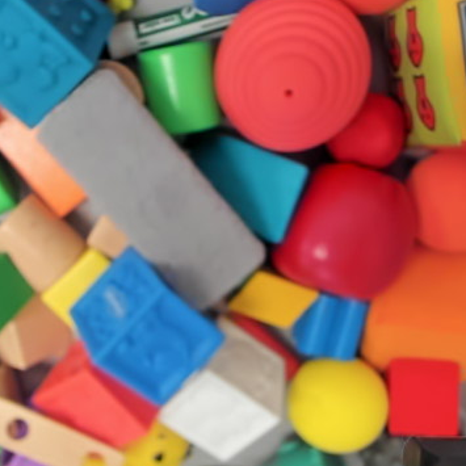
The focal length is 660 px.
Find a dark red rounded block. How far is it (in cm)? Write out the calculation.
Pixel: (348, 243)
Edge pixels: (322, 290), (382, 174)
Apparent span = sqrt((382 - 322)^2 + (290 - 174)^2) = 131 px
Real span: about 6.9 cm
Depth = focal length * real span / apparent span = 660 * 6.9 / 131 = 34.8 cm
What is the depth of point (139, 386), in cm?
34.2
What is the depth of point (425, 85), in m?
0.336
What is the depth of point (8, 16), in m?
0.303
